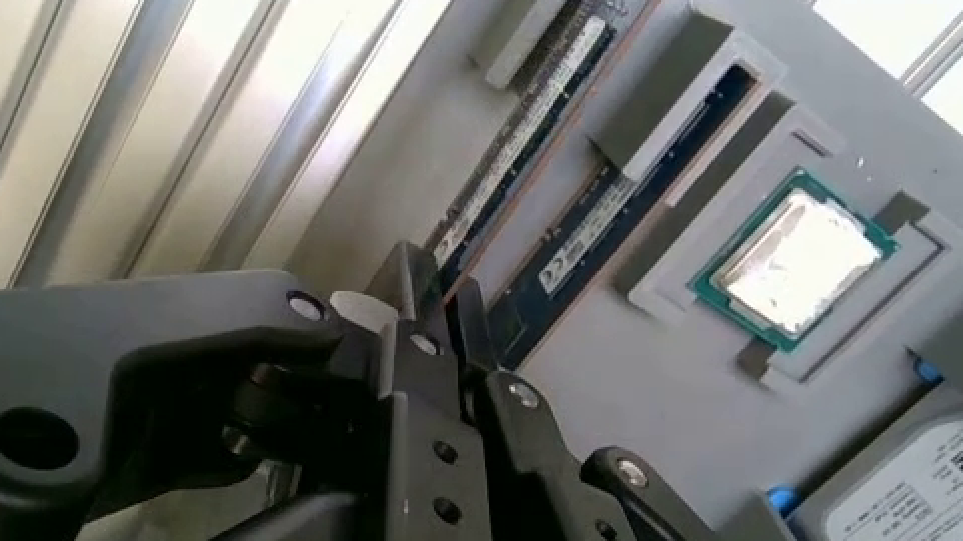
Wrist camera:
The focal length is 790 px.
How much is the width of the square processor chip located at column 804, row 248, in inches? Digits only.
1.4
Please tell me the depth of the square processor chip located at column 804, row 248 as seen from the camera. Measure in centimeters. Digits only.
18.9
